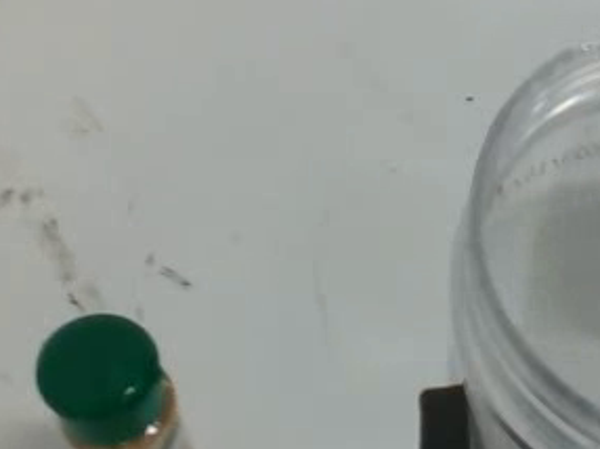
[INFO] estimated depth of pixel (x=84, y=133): 0.581 m
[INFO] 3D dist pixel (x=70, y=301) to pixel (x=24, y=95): 0.115 m
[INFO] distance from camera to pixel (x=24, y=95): 0.596 m
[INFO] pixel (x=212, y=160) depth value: 0.566 m
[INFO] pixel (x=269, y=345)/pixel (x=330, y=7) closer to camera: pixel (x=269, y=345)
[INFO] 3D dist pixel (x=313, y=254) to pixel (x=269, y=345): 0.047 m
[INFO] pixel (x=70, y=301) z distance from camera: 0.529 m
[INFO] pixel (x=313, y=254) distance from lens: 0.533 m
